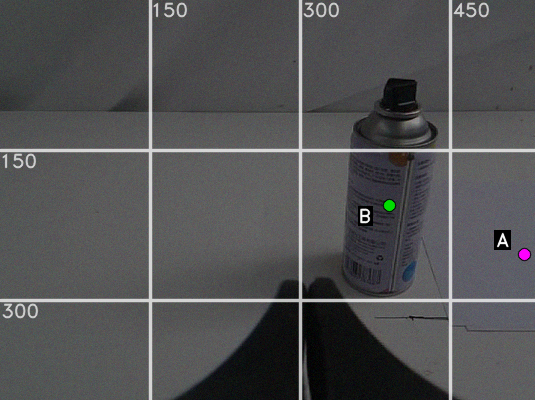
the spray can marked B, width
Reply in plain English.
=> Looks like 5.7 cm.
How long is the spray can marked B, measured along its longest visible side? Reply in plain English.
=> About 16.5 cm, I think.
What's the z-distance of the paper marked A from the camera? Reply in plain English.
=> Maybe 41.6 cm.
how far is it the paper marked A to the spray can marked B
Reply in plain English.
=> Looks like 17.2 cm.
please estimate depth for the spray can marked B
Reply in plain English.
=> 32.1 cm from the camera.
